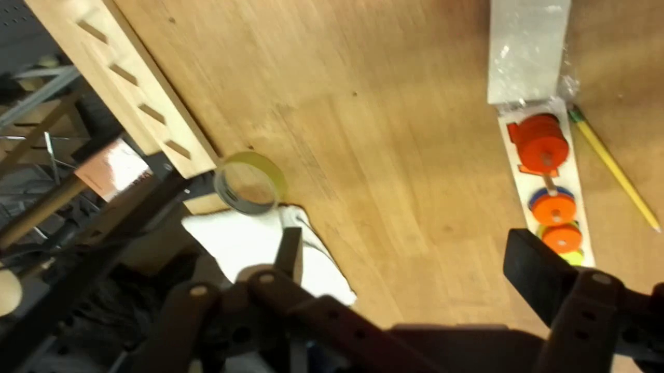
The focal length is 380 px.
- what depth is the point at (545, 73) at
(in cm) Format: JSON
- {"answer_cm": 30.5}
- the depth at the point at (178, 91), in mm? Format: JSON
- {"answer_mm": 415}
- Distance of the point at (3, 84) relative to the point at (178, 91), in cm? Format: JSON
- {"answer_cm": 155.1}
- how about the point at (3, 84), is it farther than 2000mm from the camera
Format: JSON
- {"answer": false}
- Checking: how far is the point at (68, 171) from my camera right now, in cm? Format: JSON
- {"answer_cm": 161.6}
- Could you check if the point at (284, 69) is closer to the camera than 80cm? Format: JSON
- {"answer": true}
